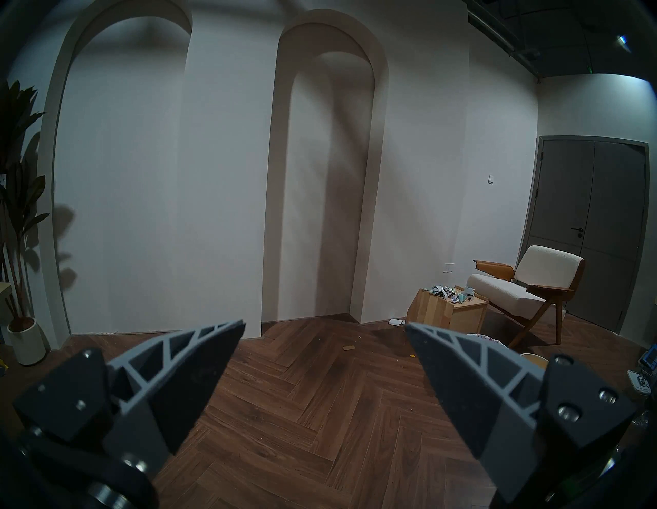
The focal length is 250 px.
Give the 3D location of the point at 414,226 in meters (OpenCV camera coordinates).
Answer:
(0.733, -0.227, 2.022)

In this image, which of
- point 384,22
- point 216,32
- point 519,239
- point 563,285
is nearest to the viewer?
point 216,32

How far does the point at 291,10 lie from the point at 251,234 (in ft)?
4.588

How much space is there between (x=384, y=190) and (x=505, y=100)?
2321mm

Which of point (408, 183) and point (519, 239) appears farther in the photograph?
point (519, 239)

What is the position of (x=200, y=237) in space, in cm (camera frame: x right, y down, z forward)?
(-71.1, -9.2, 138.8)

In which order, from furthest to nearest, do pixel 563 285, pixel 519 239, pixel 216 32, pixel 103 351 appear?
pixel 519 239
pixel 563 285
pixel 103 351
pixel 216 32

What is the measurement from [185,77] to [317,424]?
1.831 metres

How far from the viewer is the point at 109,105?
1.160m

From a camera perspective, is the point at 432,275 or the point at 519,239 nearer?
the point at 432,275

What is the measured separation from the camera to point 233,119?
4.315 ft

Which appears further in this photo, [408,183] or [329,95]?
[408,183]

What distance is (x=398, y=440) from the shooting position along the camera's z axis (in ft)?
3.143

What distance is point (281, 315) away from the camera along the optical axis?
1911mm

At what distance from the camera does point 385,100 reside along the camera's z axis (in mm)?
1688

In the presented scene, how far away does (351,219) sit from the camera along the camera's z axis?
198.4 cm

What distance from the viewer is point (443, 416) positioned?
109.7 centimetres

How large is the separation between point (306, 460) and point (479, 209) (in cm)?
287.7

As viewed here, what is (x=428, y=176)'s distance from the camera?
1972 millimetres

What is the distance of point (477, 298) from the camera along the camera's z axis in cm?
169.4

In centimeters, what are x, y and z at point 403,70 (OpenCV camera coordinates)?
(58.0, -134.7, 167.1)

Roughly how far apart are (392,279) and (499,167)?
2035mm

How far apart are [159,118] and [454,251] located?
2.801 metres
